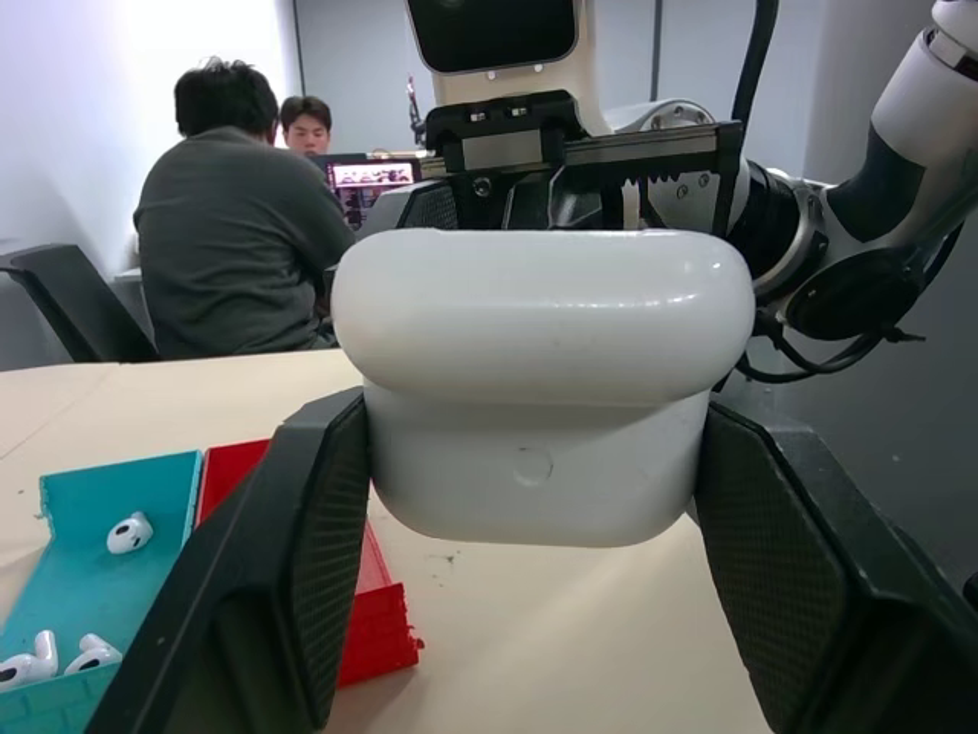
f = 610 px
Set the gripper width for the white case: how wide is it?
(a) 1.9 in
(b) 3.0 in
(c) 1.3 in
a
